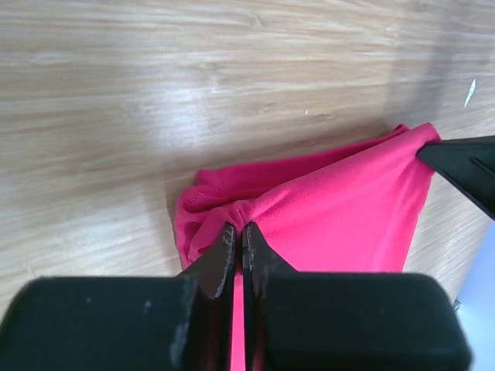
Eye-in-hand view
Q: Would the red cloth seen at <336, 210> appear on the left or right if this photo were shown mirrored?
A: Left
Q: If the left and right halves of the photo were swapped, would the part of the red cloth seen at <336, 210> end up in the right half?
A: No
